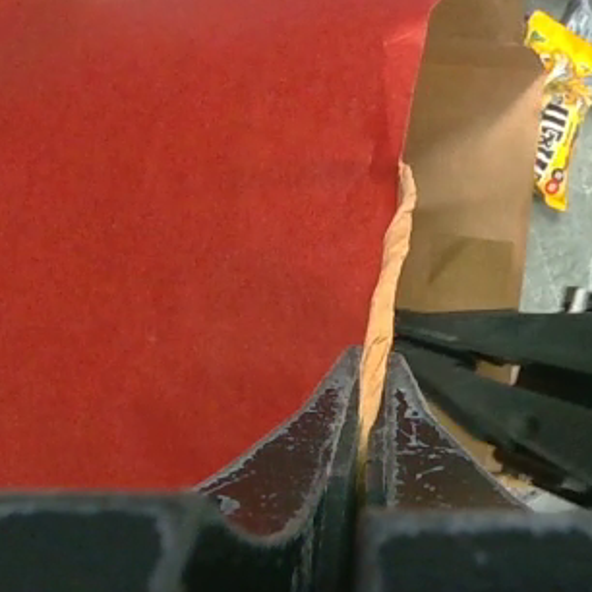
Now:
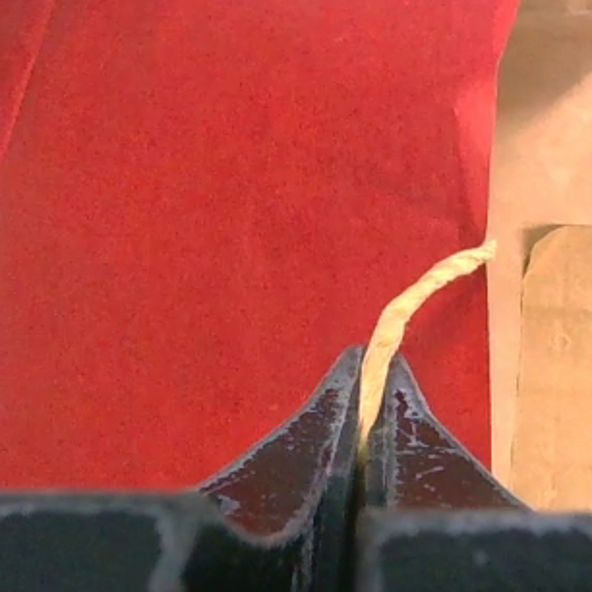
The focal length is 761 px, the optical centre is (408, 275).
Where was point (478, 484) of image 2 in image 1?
on the gripper
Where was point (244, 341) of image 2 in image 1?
[154, 340]
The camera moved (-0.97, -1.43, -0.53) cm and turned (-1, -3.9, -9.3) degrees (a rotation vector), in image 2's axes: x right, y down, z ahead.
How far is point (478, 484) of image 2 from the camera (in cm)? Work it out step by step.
Same point in image 1: it moves with the camera, so can't triangulate
Estimated depth ~ 8.3 cm
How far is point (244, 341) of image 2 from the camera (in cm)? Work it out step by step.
Same point in image 1: (154, 340)
Lens distortion: small
Corrected for the turn = (154, 340) rotated by (1, 3.9, 9.3) degrees = (204, 289)
Disparity in y = 289 - 341 = -52 px
Pixels from centre = 289 - 275 = 14 px
Depth = (focal length * move down - pixels from centre * move ahead) / disparity = (761 * (-1.43) - 14 * (-0.53)) / (-52) = (-1088.23 - (-7.42)) / (-52) = -1080.81 / (-52) = 20.8 cm
